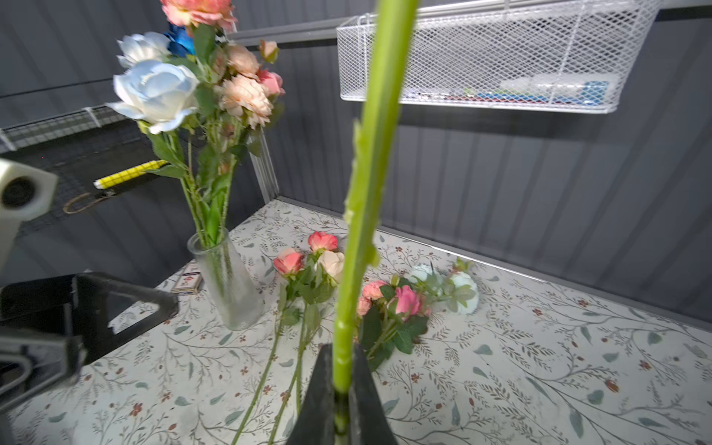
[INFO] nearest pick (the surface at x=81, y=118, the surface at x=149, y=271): surface at x=81, y=118
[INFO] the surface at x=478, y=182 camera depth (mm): 544
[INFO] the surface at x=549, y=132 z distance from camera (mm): 435
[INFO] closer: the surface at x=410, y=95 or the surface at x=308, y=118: surface at x=410, y=95
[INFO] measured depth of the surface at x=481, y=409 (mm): 372
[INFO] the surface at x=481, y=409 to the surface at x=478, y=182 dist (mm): 391
